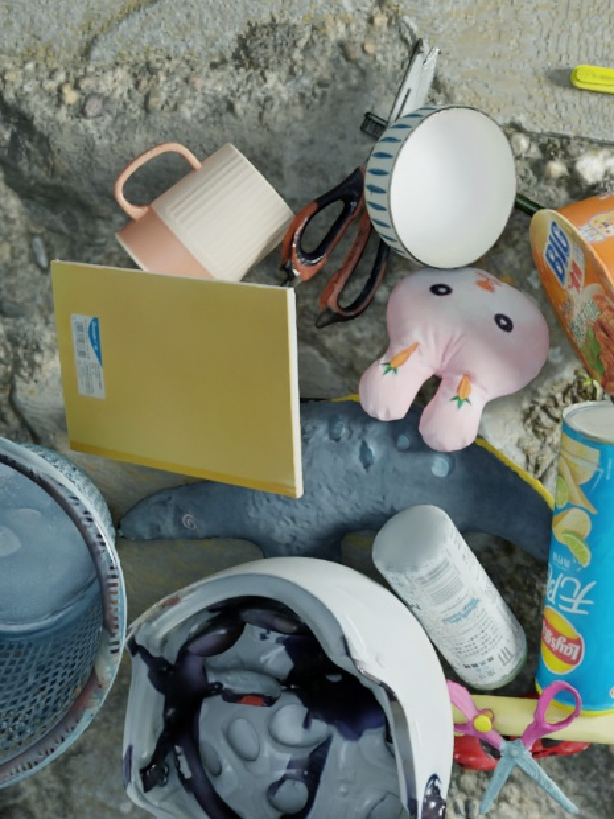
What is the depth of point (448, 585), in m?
0.811
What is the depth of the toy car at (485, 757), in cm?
88.7
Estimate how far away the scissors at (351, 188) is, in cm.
88.2
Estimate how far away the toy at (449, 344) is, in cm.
85.9
